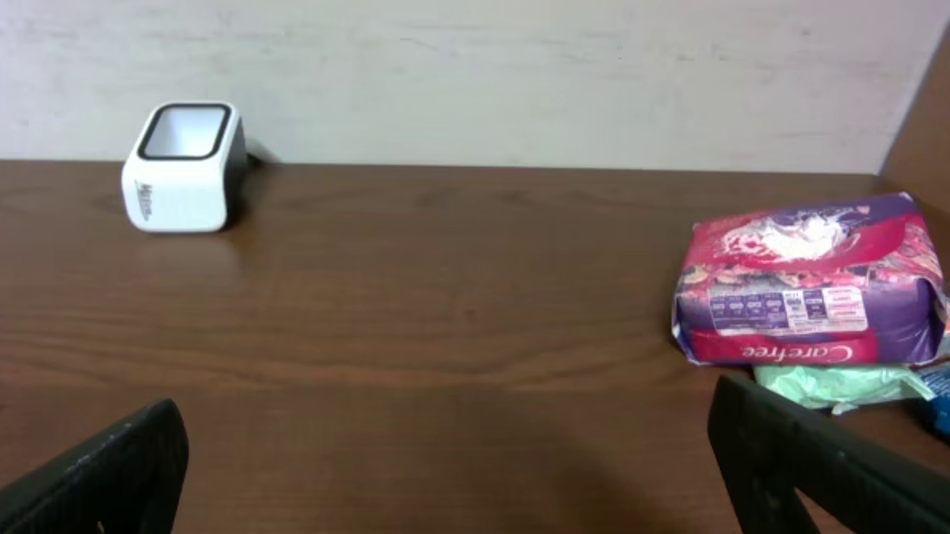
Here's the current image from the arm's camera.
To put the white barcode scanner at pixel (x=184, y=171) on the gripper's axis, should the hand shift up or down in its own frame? Down.
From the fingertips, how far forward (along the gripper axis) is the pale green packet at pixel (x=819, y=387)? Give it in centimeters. 16.8 cm.
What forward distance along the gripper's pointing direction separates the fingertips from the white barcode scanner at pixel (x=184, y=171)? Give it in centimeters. 34.9 cm.
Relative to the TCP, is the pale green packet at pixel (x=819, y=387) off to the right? Yes.
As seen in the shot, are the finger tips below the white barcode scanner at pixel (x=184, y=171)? Yes.
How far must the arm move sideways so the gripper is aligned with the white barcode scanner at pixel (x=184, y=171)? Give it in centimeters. 21.2 cm to the left.
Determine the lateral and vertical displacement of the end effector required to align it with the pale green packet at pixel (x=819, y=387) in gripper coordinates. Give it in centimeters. 22.4 cm to the right; 12.9 cm down.
